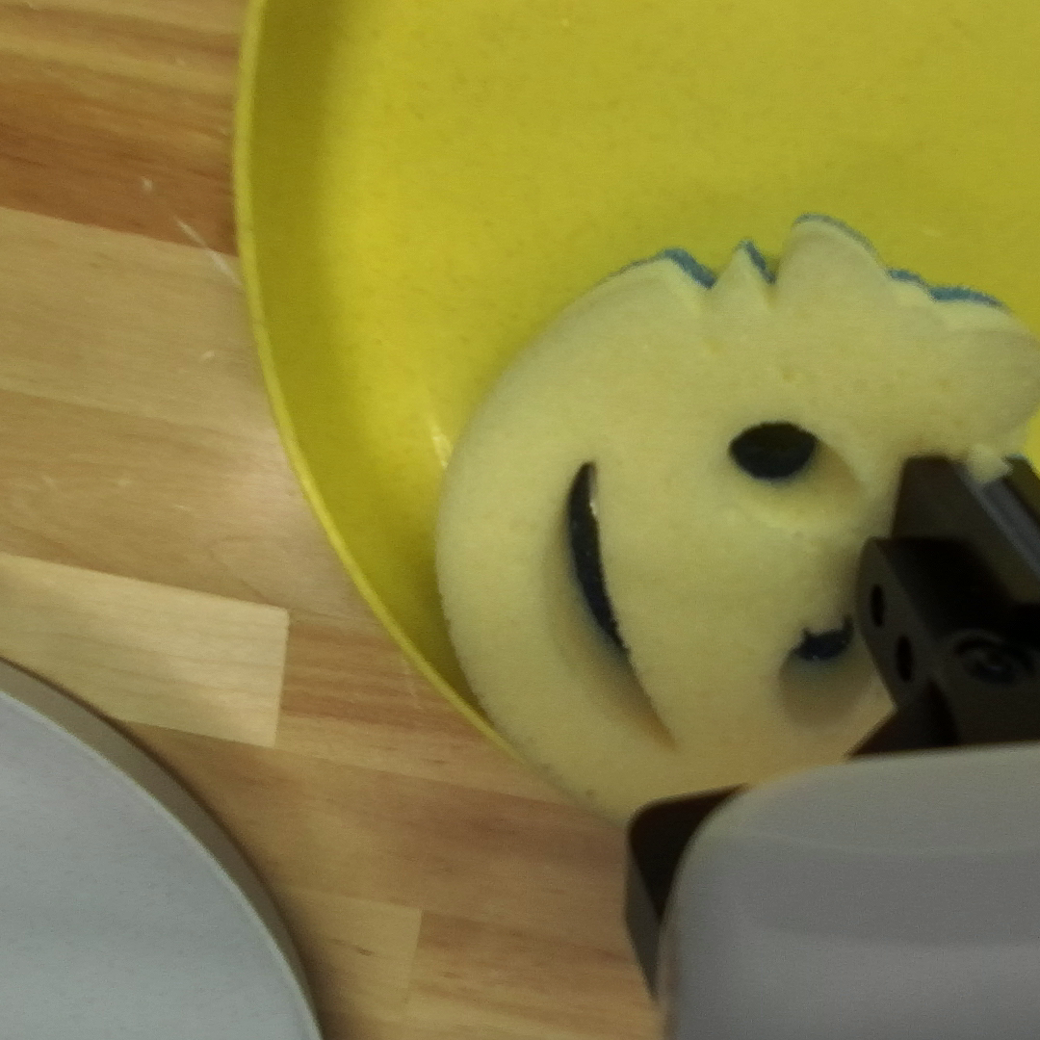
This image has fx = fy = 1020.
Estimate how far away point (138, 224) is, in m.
0.195
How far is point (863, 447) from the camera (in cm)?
15.0
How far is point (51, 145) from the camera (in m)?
0.191
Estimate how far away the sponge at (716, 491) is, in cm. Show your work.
Physical size ≈ 10.2 cm
Edges: (562, 783), (854, 232)
Apparent size = sqrt((854 - 562)^2 + (783 - 232)^2) = 624 px
Distance = focal length * physical size / apparent size = 1020 * 10.2 / 624 = 16.7 cm
